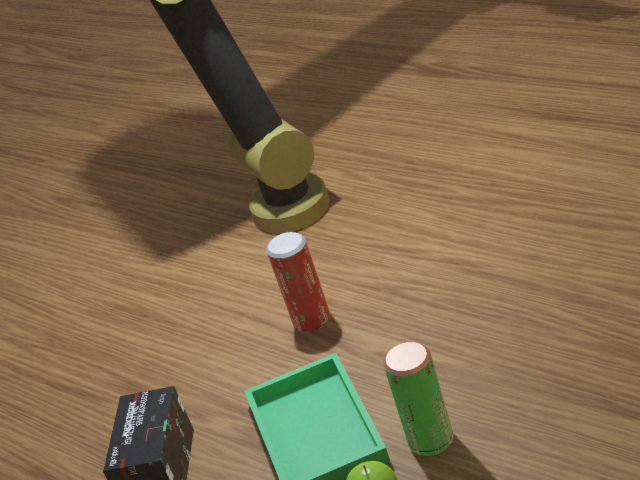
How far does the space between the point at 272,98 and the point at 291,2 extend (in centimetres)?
40.5

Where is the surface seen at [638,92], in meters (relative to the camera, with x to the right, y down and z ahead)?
(0.496, -0.230, 1.848)

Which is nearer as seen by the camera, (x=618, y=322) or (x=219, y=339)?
(x=618, y=322)

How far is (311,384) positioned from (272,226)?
1.174 ft

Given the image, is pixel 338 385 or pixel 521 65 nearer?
pixel 338 385

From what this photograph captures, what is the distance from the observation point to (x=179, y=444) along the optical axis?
1.422 m

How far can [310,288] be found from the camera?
5.073 ft

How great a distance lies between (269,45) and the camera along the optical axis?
7.678 ft

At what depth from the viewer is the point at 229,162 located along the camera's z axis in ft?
6.593

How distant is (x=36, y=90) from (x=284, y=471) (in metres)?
1.340

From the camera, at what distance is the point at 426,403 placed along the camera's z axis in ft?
4.261

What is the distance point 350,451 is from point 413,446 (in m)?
0.081

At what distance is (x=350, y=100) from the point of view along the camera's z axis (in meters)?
2.072

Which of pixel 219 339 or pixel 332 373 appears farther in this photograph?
pixel 219 339

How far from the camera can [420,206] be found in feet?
5.757

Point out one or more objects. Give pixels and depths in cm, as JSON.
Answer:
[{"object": "box", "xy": [150, 438], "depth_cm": 138.1}]

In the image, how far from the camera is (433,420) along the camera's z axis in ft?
4.314

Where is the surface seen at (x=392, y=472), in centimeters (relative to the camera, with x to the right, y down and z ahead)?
(7.9, 25.2, 128.9)
